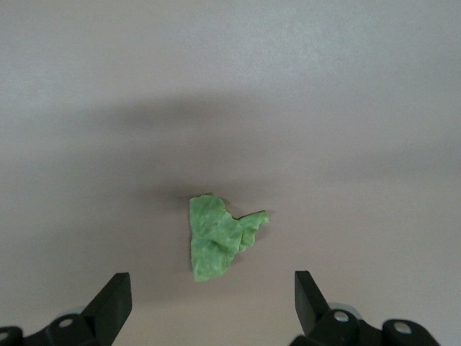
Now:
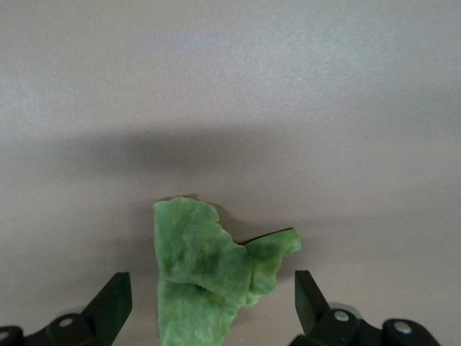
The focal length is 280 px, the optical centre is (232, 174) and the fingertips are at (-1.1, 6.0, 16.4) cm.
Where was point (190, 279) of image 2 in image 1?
[209, 237]
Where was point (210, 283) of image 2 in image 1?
[220, 240]
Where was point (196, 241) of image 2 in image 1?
[212, 218]
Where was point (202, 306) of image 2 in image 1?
[215, 252]
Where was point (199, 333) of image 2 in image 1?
[214, 265]
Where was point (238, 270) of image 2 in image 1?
[234, 233]
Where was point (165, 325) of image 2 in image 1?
[195, 262]
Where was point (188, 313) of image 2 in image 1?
[208, 255]
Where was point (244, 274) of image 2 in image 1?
[238, 235]
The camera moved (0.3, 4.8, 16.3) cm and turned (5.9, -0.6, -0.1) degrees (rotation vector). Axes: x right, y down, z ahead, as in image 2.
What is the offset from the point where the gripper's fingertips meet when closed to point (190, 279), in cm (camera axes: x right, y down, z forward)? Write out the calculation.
Match in image 1: (209, 237)
Lens distortion: small
With the camera's turn undone = (209, 237) rotated by (-5.9, 0.6, 0.1) degrees = (211, 268)
Parallax in x = 211 - 190 = 21 px
Pixels from centre = 211 - 232 = -21 px
Depth = (focal length × move right - pixels from centre × move ahead) / parallax = (280 × 0.3 - (-21) × 16.3) / 21 = (84 - (-342.3)) / 21 = 426.3 / 21 = 20.3 cm
Right of the camera = (x - centre x) × depth / focal length = (190 - 232) × 20.3 / 280 = -3.0 cm
Down from the camera = (y - centre y) × depth / focal length = (279 - 174) × 20.3 / 280 = 7.6 cm
From the fingertips = (right, down, depth) - fingertips = (-3.0, 7.6, 20.3) - (-1.1, 6.0, 16.4) = (-1.9, 1.6, 3.9) cm
Is that point where the fingertips would close? no
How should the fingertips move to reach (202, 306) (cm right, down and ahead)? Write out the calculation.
Match in image 1: (215, 252)
Lens distortion: small
With the camera's turn undone = (215, 252) rotated by (-5.9, 0.6, 0.1) degrees = (217, 284)
Parallax in y = 284 - 306 = -22 px
Pixels from centre = 284 - 174 = 110 px
Depth = (focal length × move down - pixels from centre × move ahead) / parallax = (280 × 4.8 - 110 × 16.3) / (-22) = (1344 - 1793) / (-22) = -449 / (-22) = 20.4 cm
Right of the camera = (x - centre x) × depth / focal length = (202 - 232) × 20.4 / 280 = -2.2 cm
Down from the camera = (y - centre y) × depth / focal length = (306 - 174) × 20.4 / 280 = 9.6 cm
From the fingertips = (right, down, depth) - fingertips = (-2.2, 9.6, 20.4) - (-1.1, 6.0, 16.4) = (-1.1, 3.6, 4.0) cm
Is that point where the fingertips would close? no
